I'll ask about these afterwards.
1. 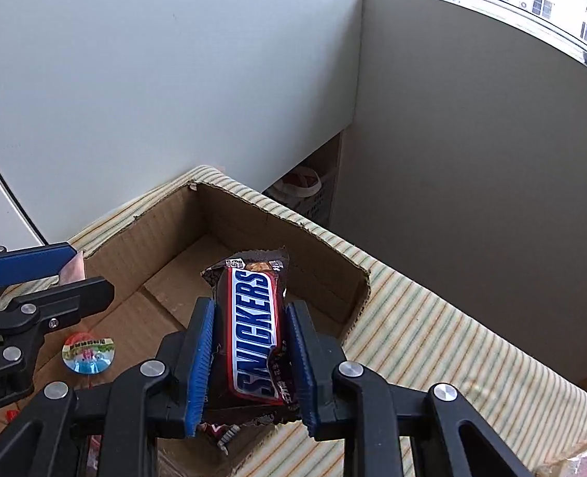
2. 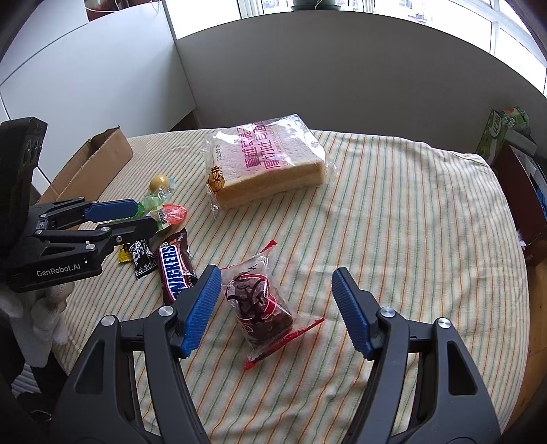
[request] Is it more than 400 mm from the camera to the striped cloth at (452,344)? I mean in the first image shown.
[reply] no
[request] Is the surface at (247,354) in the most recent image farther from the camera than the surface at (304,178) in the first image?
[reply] no
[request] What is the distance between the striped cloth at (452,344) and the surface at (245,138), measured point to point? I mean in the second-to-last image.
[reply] approximately 355 mm
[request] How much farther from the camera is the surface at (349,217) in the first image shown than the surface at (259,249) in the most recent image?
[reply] 700 mm
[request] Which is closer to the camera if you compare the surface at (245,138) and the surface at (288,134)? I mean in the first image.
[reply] the surface at (245,138)
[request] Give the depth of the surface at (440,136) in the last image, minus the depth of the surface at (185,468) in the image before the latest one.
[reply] 347 mm
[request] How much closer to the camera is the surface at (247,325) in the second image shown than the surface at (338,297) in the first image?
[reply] 119 mm
